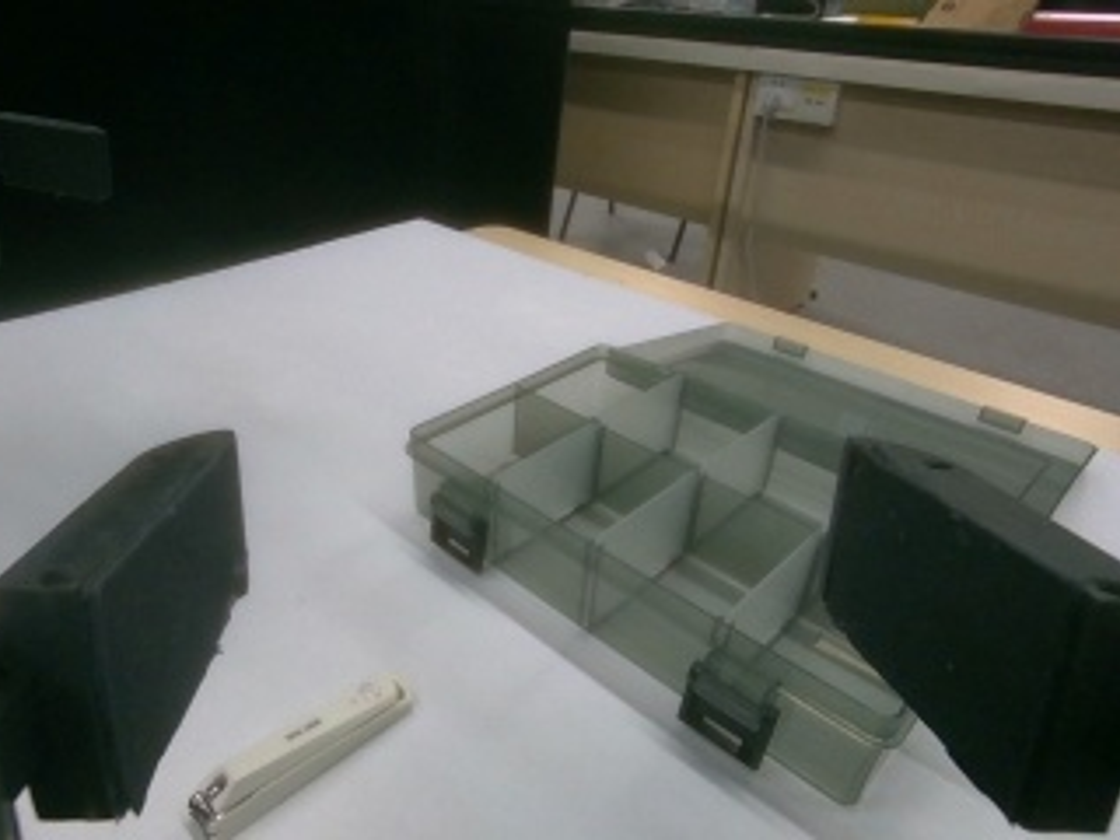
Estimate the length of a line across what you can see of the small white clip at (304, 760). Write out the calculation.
Physical size ≈ 1.6 cm
Edge pixels: (283, 731), (316, 776)
Size in the image = √((316 - 283)² + (776 - 731)²) = 56 px
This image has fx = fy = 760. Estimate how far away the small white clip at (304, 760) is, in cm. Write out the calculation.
Depth = focal length × physical size / size in the image = 760 × 1.6 / 56 = 21.7 cm
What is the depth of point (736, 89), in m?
1.579
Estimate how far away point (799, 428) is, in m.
0.324
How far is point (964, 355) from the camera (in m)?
1.886
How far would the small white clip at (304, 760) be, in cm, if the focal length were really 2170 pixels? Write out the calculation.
Depth = focal length × physical size / size in the image = 2170 × 1.6 / 56 = 62.0 cm
